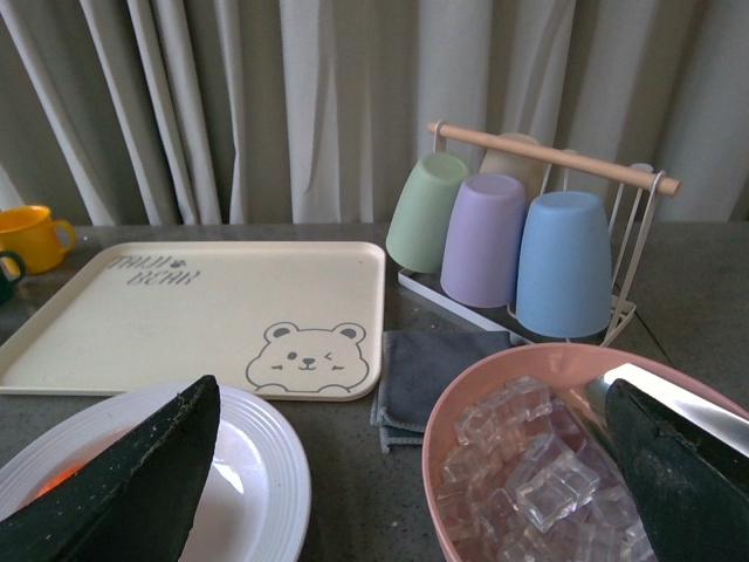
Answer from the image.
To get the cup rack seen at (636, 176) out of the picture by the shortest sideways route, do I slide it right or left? right
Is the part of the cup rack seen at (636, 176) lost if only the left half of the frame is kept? yes
